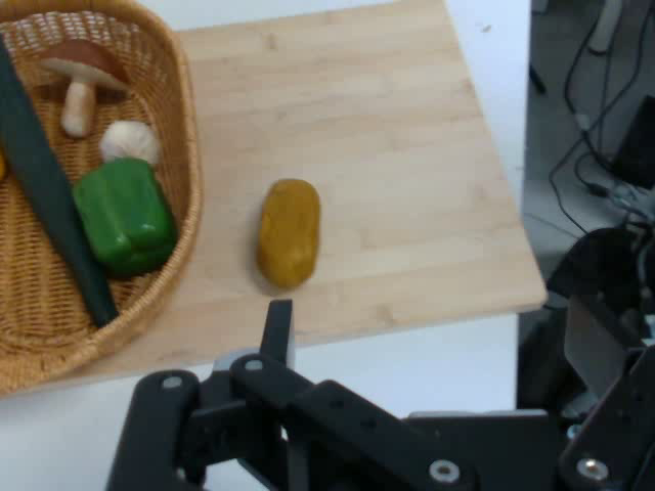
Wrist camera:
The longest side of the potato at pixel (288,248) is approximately 9.1 centimeters.
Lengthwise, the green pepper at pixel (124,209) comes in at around 9.0 centimeters.
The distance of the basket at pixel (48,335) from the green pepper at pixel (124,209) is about 12.0 centimeters.
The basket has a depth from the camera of 49.1 centimeters.
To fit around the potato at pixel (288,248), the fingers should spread 4.6 centimeters.
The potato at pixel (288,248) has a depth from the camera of 47.2 centimeters.
